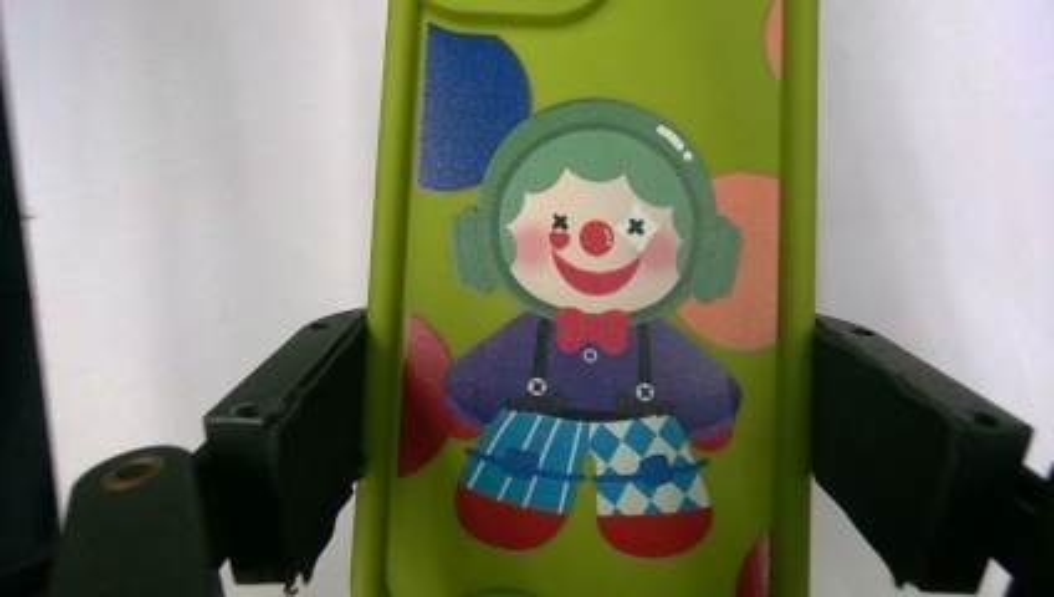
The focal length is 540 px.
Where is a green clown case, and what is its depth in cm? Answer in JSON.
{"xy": [590, 317], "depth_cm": 8.0}
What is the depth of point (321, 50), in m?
0.17
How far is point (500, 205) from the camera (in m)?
0.08
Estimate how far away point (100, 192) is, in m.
0.16
